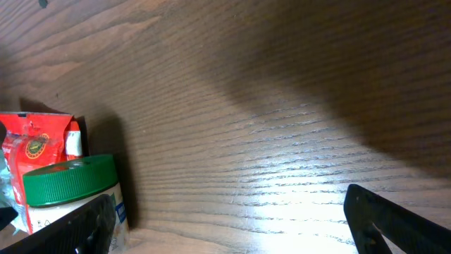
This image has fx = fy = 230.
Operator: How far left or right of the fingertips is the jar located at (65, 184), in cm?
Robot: 11.7 to the left
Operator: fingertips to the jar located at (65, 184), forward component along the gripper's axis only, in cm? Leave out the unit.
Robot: 6.1
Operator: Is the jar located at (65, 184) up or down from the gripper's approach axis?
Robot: down
